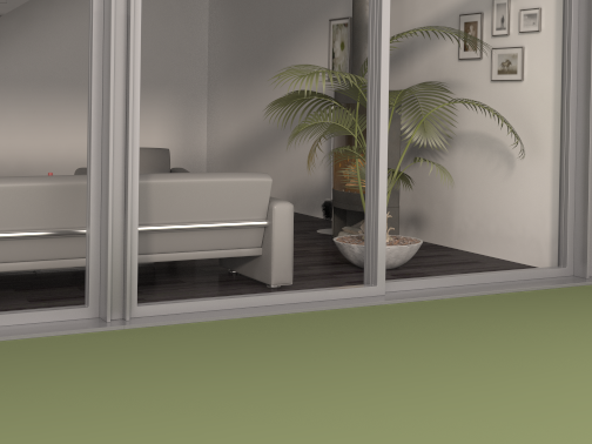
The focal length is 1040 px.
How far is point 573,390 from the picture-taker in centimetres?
426

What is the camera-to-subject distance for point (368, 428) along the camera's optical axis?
3763 millimetres

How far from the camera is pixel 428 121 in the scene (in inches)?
314

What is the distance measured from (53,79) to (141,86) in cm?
104

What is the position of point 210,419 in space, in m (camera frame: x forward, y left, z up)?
(3.84, 0.30, -0.70)

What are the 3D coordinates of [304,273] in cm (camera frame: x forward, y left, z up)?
(700, -6, -34)

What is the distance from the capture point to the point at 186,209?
608 cm

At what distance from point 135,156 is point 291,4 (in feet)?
18.4

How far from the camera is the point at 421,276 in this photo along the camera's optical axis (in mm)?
6911

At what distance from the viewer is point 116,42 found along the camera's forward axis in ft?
17.2

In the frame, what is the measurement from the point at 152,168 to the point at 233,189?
2885 millimetres

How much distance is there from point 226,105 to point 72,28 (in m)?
1.96

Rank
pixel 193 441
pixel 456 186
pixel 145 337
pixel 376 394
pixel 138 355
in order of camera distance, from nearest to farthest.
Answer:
pixel 193 441
pixel 376 394
pixel 138 355
pixel 145 337
pixel 456 186

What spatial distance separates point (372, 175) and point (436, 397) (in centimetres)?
217

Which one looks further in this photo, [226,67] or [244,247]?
[226,67]

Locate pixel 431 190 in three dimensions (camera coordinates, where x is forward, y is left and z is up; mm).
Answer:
(8479, -1107, 254)

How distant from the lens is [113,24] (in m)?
5.16

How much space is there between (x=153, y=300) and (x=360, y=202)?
8.38 ft

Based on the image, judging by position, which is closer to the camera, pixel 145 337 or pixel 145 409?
pixel 145 409

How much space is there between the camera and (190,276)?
681 cm

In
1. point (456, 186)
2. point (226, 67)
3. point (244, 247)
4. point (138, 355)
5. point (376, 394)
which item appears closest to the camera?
point (376, 394)

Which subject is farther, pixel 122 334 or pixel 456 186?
pixel 456 186

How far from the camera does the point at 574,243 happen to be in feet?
22.5
